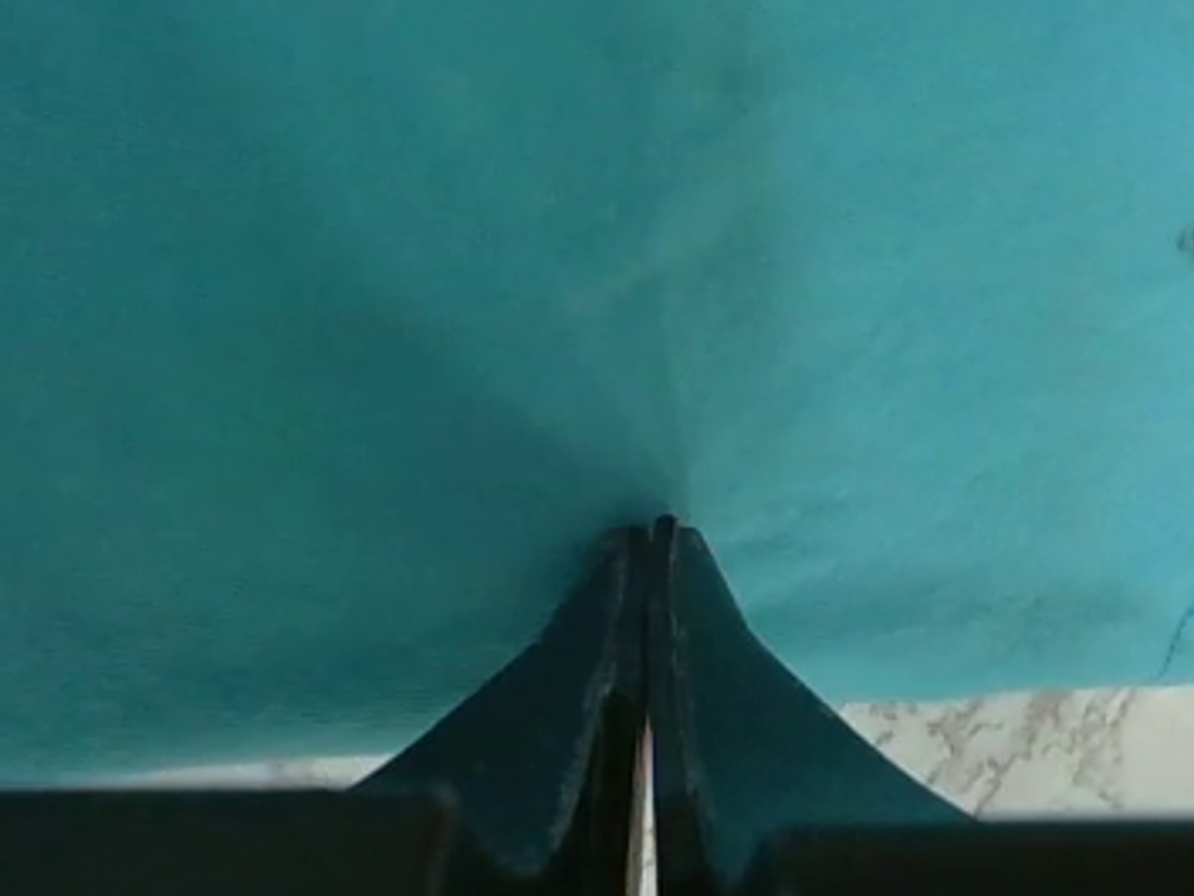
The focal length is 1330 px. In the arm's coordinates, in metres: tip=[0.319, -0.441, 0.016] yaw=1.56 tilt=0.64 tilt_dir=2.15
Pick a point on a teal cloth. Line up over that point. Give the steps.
Teal cloth: at (258, 113)
Going straight down, the gripper lands at: (637, 556)
Offset right in the image ~ -0.035 m
Offset up in the image ~ 0.059 m
Image right, in the arm's axes = (cos(yaw), sin(yaw)) = (cos(1.56), sin(1.56)) = (0.011, 1.000)
Image up, in the arm's axes = (-sin(yaw), cos(yaw)) = (-1.000, 0.011)
Move = offset right * image right + offset up * image up = -0.035 * (0.011, 1.000) + 0.059 * (-1.000, 0.011) = (-0.059, -0.034) m
New position = tip + move = (0.319, -0.441) + (-0.059, -0.034) = (0.260, -0.475) m
Length of the move = sqrt((-0.059)**2 + (-0.034)**2) = 0.068 m
Lined up to begin with (within 0.02 m)? 0.068 >= 0.02, so no
